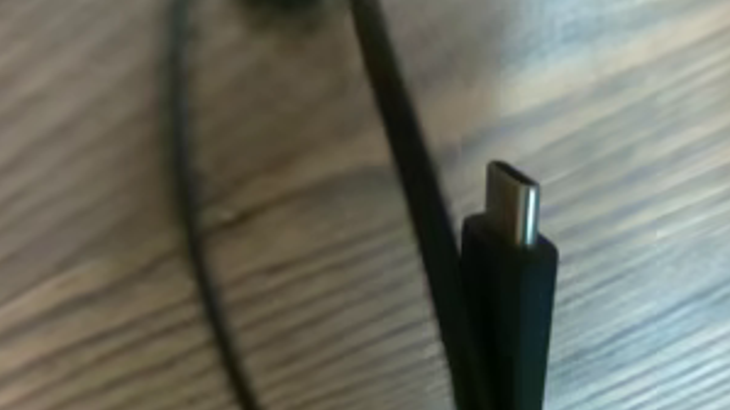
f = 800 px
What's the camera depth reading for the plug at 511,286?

Roughly 9.1 centimeters.

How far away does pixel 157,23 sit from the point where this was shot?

Roughly 17.8 centimeters.

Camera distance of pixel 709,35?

Roughly 16.7 centimeters.

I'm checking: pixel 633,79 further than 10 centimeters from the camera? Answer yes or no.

Yes.

